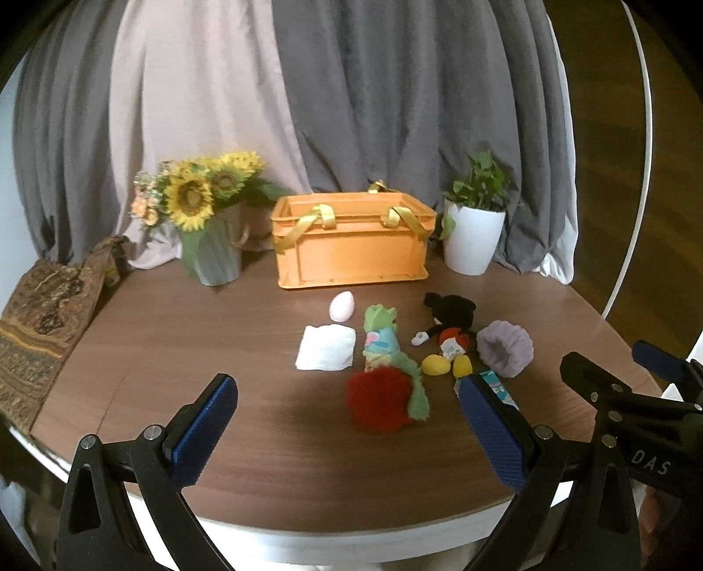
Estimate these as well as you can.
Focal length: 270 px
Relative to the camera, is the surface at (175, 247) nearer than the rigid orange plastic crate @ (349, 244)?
No
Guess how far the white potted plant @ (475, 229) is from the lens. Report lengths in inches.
19.1 in
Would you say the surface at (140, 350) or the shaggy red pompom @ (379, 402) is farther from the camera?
The surface at (140, 350)
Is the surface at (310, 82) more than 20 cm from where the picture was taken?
Yes
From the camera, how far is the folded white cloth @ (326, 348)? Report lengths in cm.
36.5 cm
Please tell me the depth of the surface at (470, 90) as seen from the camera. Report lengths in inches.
16.8 in
